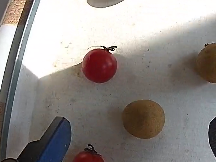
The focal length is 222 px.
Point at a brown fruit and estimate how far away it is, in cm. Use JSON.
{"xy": [143, 118], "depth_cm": 12.7}
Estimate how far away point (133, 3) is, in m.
0.173
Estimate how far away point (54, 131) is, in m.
0.095
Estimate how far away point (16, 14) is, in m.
0.173
